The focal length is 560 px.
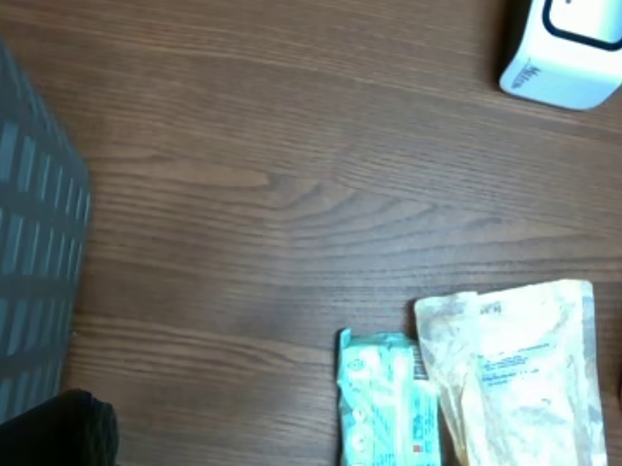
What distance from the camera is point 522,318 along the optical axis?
0.413 meters

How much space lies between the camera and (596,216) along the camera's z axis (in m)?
0.447

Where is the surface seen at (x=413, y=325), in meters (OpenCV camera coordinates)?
(0.079, 0.071, 0.426)

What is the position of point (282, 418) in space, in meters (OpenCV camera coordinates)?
(-0.020, 0.135, 0.413)

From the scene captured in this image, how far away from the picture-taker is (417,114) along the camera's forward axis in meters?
0.450

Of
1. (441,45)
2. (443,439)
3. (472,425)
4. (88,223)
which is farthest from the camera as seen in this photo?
(441,45)

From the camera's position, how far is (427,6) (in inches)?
18.26

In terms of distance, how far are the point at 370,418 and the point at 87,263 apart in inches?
9.06

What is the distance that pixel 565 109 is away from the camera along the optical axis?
0.458 meters

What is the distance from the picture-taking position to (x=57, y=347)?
363mm

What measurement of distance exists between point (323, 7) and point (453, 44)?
11.2 cm

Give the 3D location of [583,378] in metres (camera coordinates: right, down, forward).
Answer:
(0.204, 0.110, 0.400)

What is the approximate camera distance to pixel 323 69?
451 millimetres

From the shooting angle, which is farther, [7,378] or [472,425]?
[472,425]

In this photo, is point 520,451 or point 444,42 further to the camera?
point 444,42

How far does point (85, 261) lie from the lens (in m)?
0.421

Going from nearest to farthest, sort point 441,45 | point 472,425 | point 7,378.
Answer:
point 7,378
point 472,425
point 441,45

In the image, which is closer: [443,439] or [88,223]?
[443,439]

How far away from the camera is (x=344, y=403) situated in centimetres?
39.8

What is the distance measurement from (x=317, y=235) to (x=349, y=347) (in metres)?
0.088

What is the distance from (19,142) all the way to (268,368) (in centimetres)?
23.4

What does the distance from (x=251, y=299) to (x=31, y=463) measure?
0.341 meters

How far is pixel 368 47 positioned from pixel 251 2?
0.329ft
